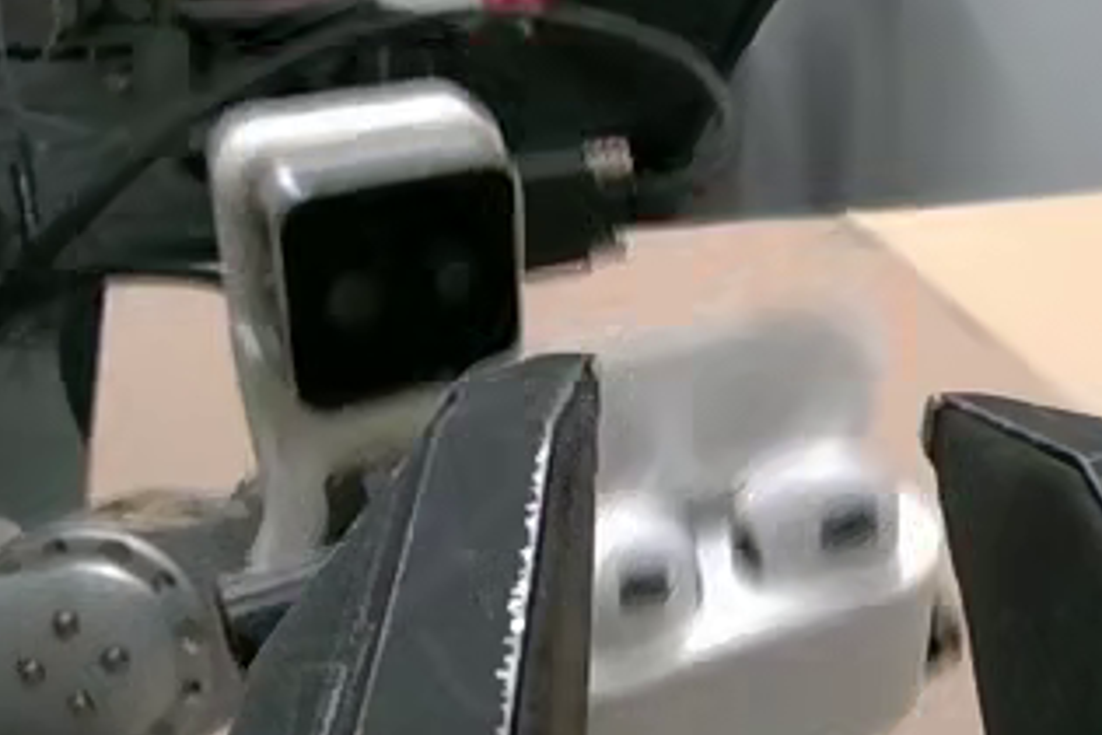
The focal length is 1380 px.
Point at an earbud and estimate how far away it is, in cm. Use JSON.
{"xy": [813, 509], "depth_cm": 15.4}
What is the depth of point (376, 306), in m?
0.21
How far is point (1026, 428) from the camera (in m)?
0.09
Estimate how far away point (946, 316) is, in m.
0.69
